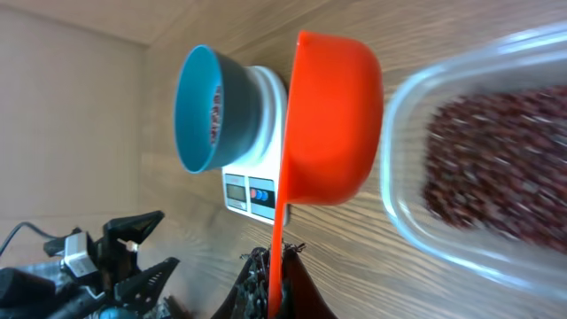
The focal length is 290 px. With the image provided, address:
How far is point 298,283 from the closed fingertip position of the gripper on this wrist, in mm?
29

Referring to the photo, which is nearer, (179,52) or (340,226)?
(340,226)

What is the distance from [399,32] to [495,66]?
0.423 feet

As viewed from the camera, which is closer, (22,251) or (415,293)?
(415,293)

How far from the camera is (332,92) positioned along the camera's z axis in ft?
0.309

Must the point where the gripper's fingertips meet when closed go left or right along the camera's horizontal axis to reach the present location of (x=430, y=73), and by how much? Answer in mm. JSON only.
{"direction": "right", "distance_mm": 88}

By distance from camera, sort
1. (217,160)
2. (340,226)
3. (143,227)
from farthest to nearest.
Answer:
1. (143,227)
2. (217,160)
3. (340,226)

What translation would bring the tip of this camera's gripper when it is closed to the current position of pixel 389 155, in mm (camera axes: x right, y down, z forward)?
(72, -37, 95)

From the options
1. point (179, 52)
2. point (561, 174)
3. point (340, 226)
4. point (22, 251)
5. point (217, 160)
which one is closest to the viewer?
point (561, 174)

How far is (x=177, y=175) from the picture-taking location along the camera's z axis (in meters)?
0.733

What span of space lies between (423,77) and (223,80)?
212mm

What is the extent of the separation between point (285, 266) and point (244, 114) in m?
0.279

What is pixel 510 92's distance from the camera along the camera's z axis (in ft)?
0.583

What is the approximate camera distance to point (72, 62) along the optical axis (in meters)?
0.887

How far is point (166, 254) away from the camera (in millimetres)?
796

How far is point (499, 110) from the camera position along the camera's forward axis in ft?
0.592

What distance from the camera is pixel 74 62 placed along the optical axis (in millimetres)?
892

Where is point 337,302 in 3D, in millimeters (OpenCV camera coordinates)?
(62, 158, 313)

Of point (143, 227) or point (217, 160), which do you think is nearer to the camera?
point (217, 160)

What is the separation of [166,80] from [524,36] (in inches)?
32.11

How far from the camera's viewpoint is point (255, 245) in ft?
1.450

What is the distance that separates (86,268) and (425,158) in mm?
413

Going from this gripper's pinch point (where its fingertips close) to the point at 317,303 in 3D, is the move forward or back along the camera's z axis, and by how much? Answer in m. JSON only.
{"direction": "back", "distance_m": 0.036}

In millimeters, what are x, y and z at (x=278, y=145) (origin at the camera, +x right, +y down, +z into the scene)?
(-3, -16, 367)

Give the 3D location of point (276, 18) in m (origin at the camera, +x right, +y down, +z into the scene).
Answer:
(-0.006, -0.203, 0.416)

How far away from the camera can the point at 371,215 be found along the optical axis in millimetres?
283

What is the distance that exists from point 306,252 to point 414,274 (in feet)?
0.451
